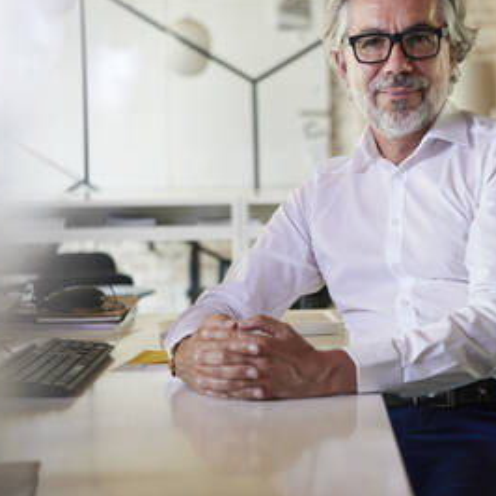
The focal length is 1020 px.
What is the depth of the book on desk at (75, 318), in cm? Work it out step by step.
Edge pixels: (10, 315), (134, 312)
Physical size ≈ 21.7 cm
Size in pixels = sqrt((134 - 10)^2 + (315 - 312)^2) = 124 px
Distance from the camera = focal length * physical size / size in pixels = 1020 * 21.7 / 124 = 178.5 cm
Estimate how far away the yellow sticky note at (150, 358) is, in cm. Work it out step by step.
Edge pixels: (126, 363), (168, 359)
Physical size ≈ 6.2 cm
Size in pixels = sqrt((168 - 126)^2 + (363 - 359)^2) = 42 px
Distance from the camera = focal length * physical size / size in pixels = 1020 * 6.2 / 42 = 150.6 cm
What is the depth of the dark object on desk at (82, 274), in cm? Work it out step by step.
Edge pixels: (33, 291), (131, 277)
Physical size ≈ 21.1 cm
Size in pixels = sqrt((131 - 33)^2 + (291 - 277)^2) = 99 px
Distance from the camera = focal length * physical size / size in pixels = 1020 * 21.1 / 99 = 217.4 cm
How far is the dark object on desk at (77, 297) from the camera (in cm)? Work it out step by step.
Edge pixels: (41, 300), (106, 297)
Physical size ≈ 11.6 cm
Size in pixels = sqrt((106 - 41)^2 + (300 - 297)^2) = 65 px
Distance from the camera = focal length * physical size / size in pixels = 1020 * 11.6 / 65 = 182.0 cm
